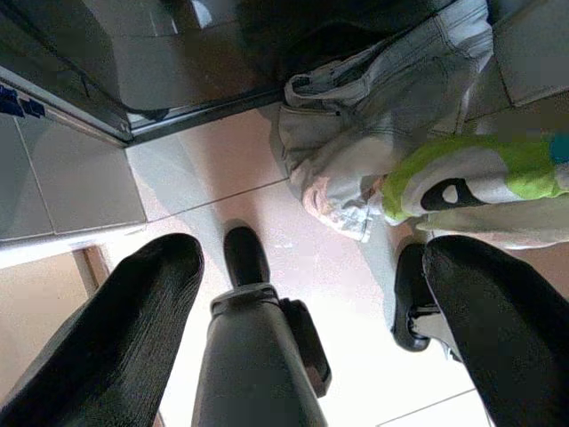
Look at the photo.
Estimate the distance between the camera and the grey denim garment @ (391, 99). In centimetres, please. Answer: 54.4
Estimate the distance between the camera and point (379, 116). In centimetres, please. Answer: 52.6
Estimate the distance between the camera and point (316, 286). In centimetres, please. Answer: 64.5
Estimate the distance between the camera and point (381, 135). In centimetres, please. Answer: 50.3
